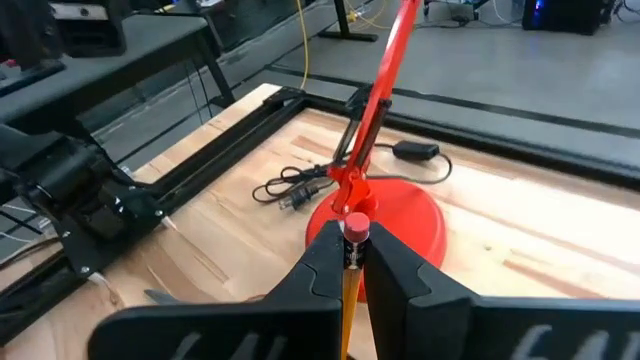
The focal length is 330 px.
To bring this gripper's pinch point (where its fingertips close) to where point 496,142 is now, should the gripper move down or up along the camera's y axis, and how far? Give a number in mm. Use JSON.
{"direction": "up", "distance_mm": 65}

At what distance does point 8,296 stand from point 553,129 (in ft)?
6.495

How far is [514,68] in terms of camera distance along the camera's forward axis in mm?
2085

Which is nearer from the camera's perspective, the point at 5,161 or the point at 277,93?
the point at 5,161

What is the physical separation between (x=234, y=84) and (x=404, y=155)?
9.567 ft

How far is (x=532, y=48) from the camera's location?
2.209m

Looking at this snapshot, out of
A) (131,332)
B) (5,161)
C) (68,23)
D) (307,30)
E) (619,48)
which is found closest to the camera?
(131,332)

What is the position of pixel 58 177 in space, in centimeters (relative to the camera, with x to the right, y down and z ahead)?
(-29.8, -0.3, 35.8)

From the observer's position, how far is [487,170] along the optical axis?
0.387 meters

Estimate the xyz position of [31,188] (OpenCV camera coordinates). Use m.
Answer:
(-0.316, 0.009, 0.345)

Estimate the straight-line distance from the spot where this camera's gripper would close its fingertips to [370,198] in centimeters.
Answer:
23.6

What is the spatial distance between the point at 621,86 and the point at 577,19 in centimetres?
77.7

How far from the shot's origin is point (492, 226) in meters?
0.330

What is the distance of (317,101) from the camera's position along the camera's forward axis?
0.589 meters

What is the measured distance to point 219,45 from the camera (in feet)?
11.132

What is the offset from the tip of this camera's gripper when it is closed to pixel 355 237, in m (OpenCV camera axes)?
(-0.002, -0.002, -0.018)

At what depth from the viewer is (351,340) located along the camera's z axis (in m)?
0.283

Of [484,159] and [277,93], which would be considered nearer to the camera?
[484,159]

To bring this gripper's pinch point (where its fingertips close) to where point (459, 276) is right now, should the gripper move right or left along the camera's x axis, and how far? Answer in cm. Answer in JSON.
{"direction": "right", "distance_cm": 11.4}

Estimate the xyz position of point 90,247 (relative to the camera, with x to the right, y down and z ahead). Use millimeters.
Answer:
(-314, 90, 429)

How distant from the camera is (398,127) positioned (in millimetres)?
480

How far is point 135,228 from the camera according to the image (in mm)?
443

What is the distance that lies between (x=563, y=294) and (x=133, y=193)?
515 millimetres

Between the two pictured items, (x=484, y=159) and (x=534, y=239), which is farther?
(x=484, y=159)

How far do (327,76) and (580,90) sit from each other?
1696 mm

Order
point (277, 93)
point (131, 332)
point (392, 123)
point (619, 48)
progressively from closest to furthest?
point (131, 332), point (392, 123), point (277, 93), point (619, 48)

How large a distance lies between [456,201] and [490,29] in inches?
109.84
